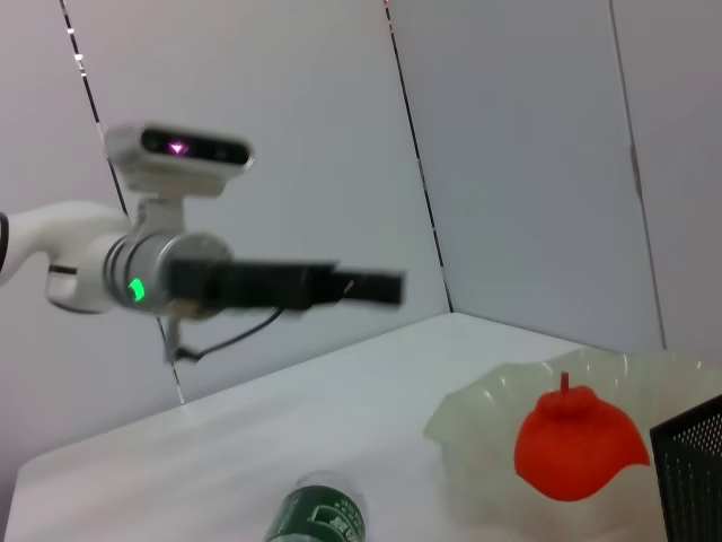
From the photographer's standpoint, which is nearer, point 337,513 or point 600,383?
point 337,513

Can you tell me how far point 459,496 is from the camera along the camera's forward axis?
20.56 inches

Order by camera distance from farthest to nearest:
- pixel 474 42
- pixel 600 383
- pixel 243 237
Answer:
pixel 243 237, pixel 474 42, pixel 600 383

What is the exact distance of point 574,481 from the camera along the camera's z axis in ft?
1.430

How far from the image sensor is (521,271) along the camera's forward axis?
84.7 centimetres

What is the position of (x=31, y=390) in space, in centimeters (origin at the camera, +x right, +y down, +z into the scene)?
(-41.0, 14.3, 83.7)

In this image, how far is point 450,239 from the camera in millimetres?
984

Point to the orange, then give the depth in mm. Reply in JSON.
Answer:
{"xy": [577, 446], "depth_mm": 446}

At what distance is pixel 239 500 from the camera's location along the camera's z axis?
598 mm

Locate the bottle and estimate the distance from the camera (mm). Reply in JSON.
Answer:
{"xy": [320, 518], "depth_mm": 414}

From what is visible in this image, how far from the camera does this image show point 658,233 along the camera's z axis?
0.630m

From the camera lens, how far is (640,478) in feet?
1.295

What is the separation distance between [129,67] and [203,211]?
0.193 meters

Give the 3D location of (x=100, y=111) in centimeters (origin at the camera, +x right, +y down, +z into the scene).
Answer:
(-32.2, -19.4, 82.8)

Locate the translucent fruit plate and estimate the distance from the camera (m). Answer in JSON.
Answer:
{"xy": [496, 411], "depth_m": 0.558}

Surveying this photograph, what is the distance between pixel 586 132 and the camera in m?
0.676

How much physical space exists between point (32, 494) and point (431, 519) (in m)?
0.459

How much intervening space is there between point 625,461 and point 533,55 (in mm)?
442

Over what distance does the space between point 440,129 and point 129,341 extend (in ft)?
1.614

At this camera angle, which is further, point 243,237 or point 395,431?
point 243,237
